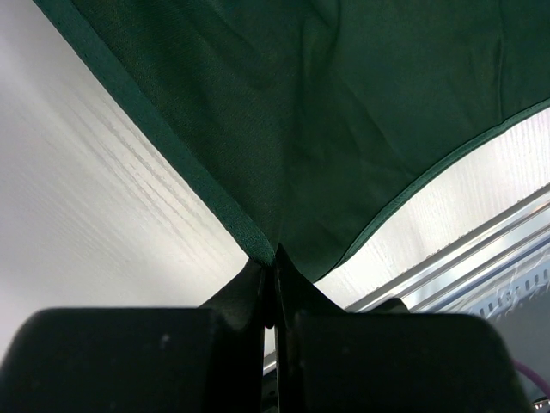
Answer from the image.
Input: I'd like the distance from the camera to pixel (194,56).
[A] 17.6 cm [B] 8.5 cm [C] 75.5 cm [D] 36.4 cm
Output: A
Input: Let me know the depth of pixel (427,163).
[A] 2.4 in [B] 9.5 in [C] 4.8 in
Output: B
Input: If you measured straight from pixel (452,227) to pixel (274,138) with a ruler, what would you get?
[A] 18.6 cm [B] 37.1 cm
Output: A
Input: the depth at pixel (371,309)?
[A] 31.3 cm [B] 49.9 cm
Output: A
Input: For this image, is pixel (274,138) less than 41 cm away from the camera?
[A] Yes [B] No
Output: A
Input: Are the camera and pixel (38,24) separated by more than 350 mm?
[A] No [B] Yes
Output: A
